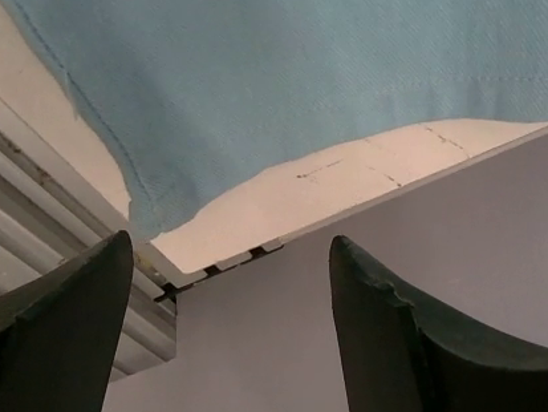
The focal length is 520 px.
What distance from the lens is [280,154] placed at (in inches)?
8.47

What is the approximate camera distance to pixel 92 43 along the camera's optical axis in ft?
0.566

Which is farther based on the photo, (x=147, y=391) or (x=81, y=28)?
(x=147, y=391)

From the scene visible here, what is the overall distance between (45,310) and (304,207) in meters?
0.173

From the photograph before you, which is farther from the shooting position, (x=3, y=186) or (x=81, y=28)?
(x=3, y=186)

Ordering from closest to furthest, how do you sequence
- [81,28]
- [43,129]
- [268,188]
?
1. [81,28]
2. [43,129]
3. [268,188]

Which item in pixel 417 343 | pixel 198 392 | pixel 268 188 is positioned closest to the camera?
pixel 417 343

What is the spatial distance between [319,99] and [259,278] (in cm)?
13.6

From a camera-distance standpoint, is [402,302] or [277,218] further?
[277,218]

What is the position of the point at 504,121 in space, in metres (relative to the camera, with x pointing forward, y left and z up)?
(0.219, -0.096, 0.035)

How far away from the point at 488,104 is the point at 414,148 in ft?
0.116

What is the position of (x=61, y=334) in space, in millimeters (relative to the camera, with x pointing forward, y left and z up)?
(96, 40, -24)

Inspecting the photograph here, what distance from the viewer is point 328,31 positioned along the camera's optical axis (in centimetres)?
18.1

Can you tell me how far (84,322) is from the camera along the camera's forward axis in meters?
0.108

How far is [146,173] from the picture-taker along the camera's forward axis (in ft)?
0.686

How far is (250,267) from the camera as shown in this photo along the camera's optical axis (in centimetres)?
31.0

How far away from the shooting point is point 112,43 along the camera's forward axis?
0.173 m

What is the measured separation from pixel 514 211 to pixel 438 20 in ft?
0.373

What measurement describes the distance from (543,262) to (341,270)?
5.72 inches

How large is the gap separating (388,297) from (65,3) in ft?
0.447

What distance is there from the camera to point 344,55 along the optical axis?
7.41 inches

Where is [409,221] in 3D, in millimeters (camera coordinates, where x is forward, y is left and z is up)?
(279, -71, -8)

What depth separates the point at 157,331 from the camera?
311 mm
